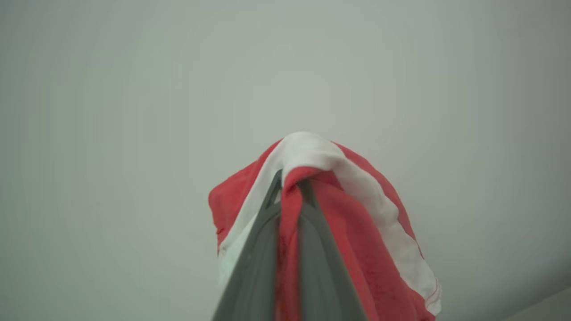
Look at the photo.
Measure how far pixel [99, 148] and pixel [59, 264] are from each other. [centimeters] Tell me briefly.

The real-world distance between pixel [99, 148] and pixel [59, 264] is approximately 27.2cm.

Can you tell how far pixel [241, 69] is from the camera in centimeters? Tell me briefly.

Looking through the camera, pixel [241, 69] is about 39.1cm away.

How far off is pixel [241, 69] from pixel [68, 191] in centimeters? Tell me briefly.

A straight line from pixel [68, 191] to pixel [241, 69] would be 42.0cm long.

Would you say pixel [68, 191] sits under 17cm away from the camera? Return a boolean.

False

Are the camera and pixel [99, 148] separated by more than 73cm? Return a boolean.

False

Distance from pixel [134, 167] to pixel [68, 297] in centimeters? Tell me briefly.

The distance from pixel [68, 297] to pixel [134, 167] is 33.3cm.

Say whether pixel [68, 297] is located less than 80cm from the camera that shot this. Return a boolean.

True

